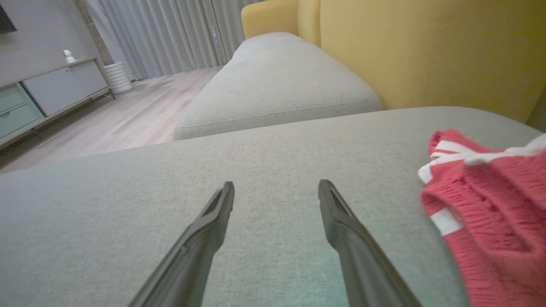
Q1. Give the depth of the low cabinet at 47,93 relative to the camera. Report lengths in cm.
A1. 173.1 centimeters.

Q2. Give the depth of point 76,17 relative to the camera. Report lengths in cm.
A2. 239.0 centimeters.

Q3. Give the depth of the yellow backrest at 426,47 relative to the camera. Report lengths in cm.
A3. 40.2 centimeters.

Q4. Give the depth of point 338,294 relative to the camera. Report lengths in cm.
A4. 12.7 centimeters.

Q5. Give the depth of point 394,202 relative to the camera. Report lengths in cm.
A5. 17.5 centimeters.

